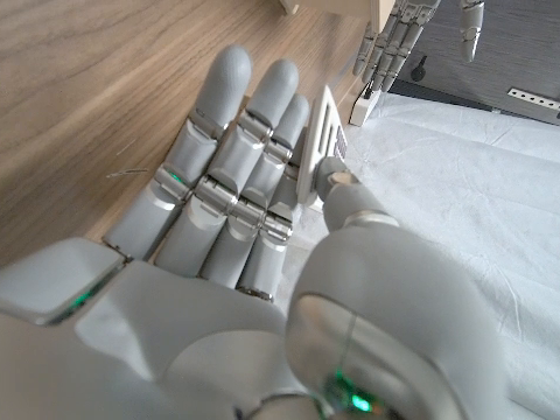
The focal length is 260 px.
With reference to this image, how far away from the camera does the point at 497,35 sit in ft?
5.51

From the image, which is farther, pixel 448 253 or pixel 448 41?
pixel 448 41

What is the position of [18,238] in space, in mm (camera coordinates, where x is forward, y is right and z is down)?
(142, -164, 17)

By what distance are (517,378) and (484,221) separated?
345mm

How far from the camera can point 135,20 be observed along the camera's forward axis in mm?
159

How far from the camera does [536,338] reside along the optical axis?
593mm

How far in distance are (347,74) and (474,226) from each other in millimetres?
481

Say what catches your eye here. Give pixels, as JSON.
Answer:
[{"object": "calculator", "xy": [327, 137]}]

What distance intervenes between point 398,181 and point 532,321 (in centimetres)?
39.6

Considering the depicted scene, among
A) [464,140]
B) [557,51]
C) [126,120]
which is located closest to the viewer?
[126,120]

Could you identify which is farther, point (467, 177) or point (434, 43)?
point (434, 43)

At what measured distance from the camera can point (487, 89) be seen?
1875 millimetres

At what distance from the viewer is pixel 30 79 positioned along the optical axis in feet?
0.40

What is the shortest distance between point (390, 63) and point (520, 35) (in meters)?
1.77

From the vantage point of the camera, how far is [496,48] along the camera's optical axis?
1.72 metres

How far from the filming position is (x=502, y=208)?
75.6 centimetres

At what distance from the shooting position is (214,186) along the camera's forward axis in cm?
9.6

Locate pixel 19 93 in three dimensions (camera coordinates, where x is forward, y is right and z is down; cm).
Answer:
(11.9, -13.5, -5.6)
